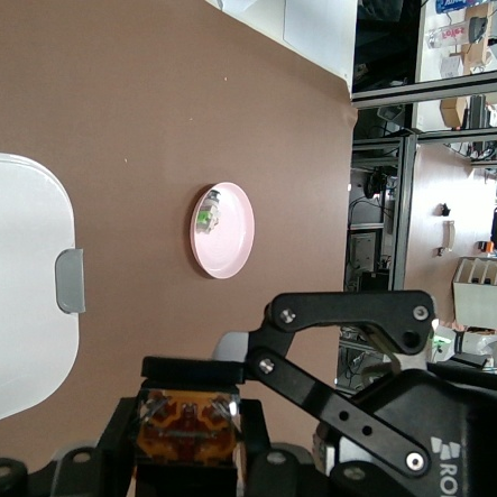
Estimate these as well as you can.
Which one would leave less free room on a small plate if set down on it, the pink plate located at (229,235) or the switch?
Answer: the pink plate
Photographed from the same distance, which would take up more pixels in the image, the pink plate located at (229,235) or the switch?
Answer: the pink plate
